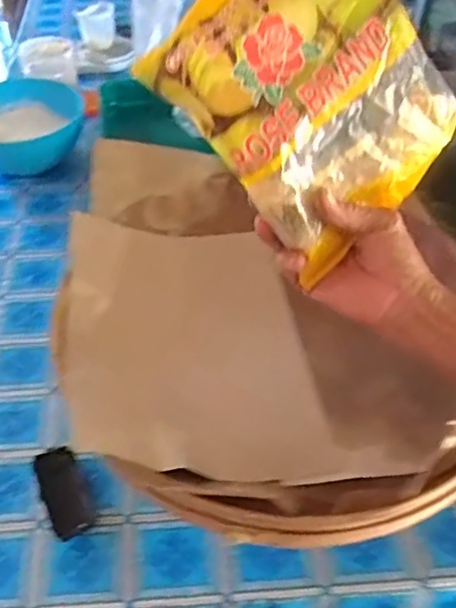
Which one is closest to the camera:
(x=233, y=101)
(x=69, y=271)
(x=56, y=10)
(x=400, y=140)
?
(x=233, y=101)

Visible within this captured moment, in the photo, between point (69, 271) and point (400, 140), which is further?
point (69, 271)

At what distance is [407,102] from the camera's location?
41.3cm

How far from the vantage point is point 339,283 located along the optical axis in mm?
461

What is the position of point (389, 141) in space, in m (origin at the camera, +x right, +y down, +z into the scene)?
(0.111, -0.113, 0.429)

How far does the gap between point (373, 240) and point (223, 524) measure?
0.27 metres

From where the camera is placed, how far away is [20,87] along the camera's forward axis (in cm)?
114.3

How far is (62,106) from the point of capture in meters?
1.15

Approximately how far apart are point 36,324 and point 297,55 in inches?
22.59

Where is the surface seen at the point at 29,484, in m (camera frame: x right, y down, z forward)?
(-0.231, 0.210, 0.659)

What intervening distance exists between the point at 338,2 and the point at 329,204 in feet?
0.42

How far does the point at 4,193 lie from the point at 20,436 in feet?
1.73

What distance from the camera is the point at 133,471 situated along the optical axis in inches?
20.09

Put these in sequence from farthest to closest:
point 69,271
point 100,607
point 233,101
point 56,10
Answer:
point 56,10 → point 69,271 → point 100,607 → point 233,101

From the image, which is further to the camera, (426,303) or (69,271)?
(69,271)

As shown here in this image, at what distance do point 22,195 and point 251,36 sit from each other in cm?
76.3

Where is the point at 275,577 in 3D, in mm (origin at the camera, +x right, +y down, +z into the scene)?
(48, 282, 599)

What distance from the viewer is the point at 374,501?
50.6 cm

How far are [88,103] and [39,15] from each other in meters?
0.60

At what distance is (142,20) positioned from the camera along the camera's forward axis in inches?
51.21

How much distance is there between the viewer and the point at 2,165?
1.05 m

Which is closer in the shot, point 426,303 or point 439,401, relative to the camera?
point 426,303

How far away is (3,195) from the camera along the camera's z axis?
105.6 centimetres
